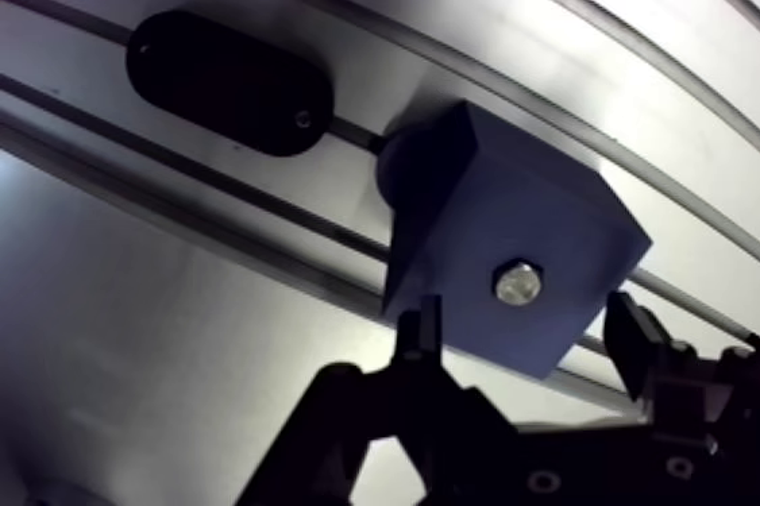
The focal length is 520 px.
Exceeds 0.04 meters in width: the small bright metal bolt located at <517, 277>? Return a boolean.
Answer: False
